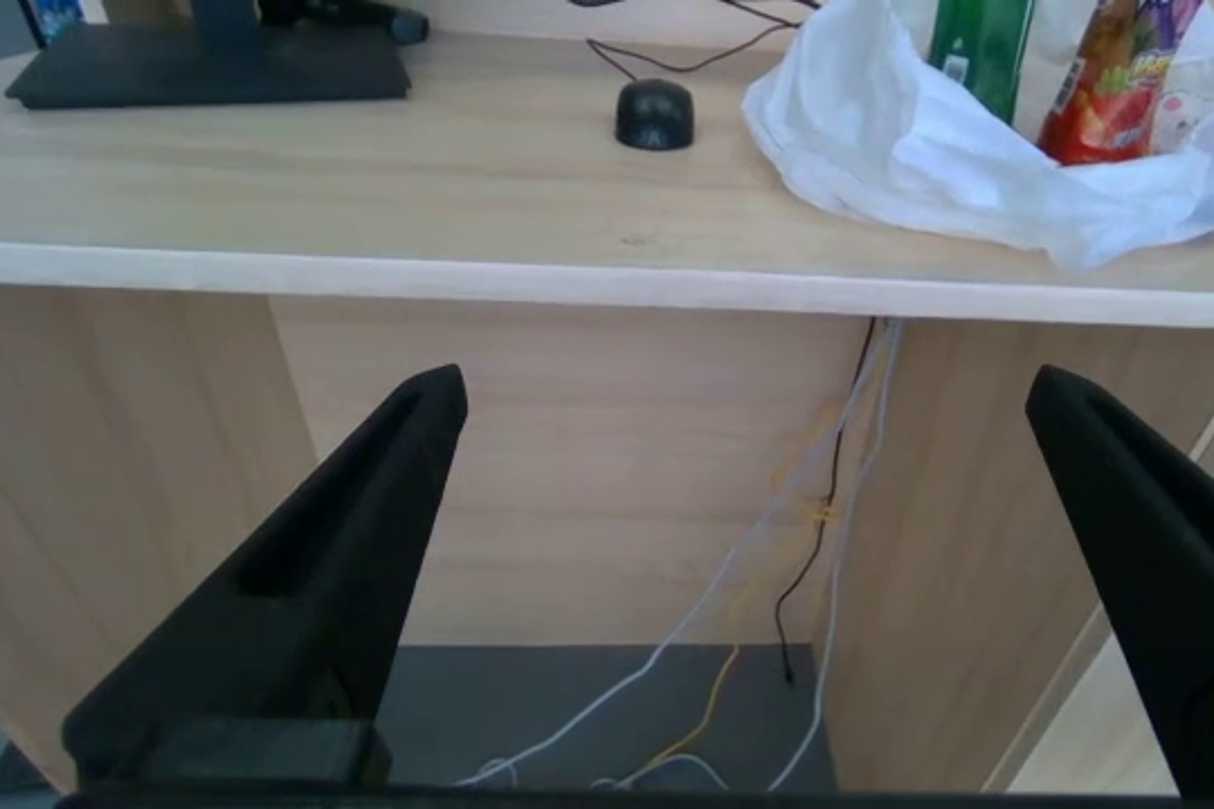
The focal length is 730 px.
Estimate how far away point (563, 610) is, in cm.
121.9
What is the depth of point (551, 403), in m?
0.944
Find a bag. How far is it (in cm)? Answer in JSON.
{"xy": [866, 135], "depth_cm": 35.8}
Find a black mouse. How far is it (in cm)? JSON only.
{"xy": [657, 102], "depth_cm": 45.7}
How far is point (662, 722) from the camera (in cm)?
115.7
